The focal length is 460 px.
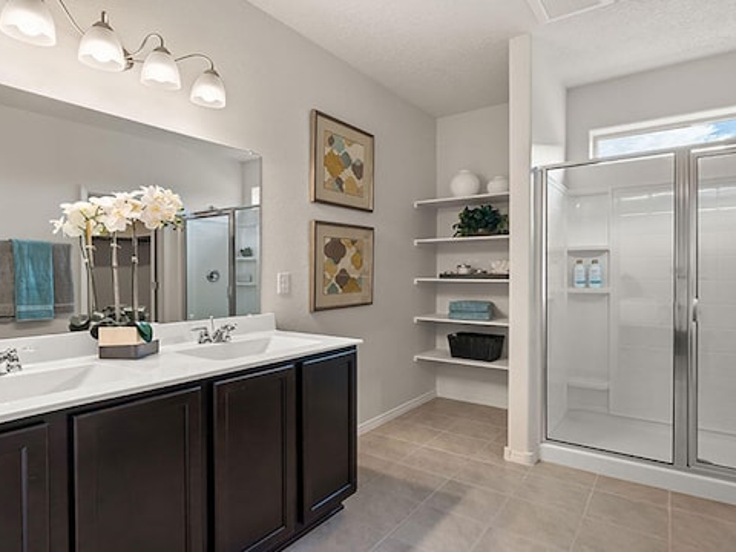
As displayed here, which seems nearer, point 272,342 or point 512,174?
point 272,342

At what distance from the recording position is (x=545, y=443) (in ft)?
9.72

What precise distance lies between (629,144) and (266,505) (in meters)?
3.57

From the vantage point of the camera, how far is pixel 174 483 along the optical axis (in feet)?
4.73

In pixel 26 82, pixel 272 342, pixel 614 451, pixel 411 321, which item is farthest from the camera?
pixel 411 321

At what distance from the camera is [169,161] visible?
2.09 meters

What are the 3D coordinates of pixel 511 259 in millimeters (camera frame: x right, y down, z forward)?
(905, -103, 2958)

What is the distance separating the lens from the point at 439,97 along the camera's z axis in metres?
3.82

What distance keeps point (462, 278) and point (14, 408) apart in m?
3.25

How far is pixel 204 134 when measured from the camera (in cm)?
224

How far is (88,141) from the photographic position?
1.80 m

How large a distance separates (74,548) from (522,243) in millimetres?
2609

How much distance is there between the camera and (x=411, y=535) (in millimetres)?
2077

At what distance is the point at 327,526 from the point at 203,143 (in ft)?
6.34

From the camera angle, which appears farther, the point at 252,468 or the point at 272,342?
the point at 272,342

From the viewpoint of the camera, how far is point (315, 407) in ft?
6.57

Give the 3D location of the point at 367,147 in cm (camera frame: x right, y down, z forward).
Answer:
(-1, -94, 337)

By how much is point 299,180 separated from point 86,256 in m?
1.37

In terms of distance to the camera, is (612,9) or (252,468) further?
(612,9)

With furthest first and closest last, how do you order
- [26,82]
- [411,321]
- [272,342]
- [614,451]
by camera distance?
[411,321]
[614,451]
[272,342]
[26,82]

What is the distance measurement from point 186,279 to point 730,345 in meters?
3.07

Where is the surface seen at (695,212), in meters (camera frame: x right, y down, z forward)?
(1.82, -0.35, 2.64)

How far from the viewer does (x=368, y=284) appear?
3.42m
